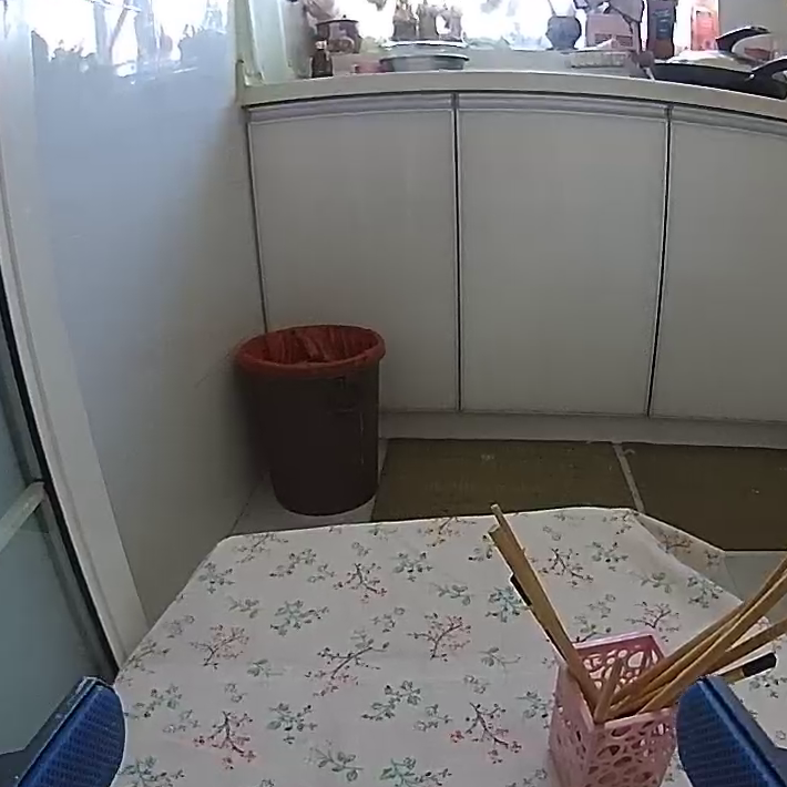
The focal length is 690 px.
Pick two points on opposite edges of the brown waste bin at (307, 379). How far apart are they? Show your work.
Actual span: about 22.7 cm
Edges: (252, 420), (377, 420)
Span in the image = 377 - 252 = 125 px
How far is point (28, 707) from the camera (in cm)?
46.3
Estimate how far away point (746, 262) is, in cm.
119.4
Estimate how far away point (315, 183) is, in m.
1.218
